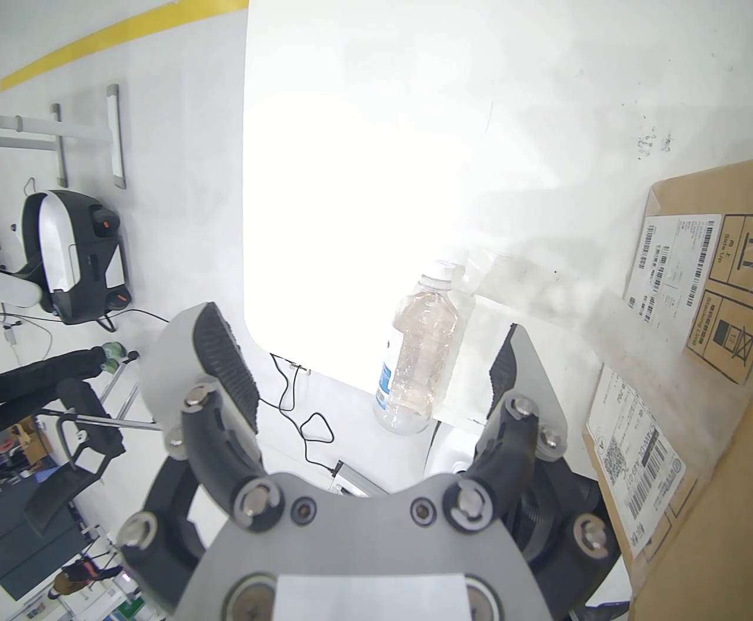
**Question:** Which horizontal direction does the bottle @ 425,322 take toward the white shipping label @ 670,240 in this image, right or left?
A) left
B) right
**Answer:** B)

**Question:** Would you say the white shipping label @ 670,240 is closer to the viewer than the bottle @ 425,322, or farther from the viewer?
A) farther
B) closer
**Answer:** B)

